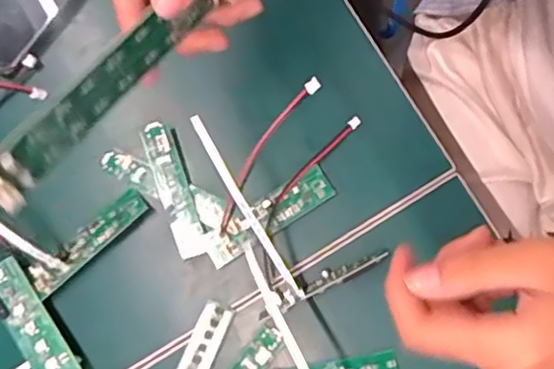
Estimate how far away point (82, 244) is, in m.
0.378
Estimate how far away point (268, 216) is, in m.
0.381
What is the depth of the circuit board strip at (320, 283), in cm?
37.1
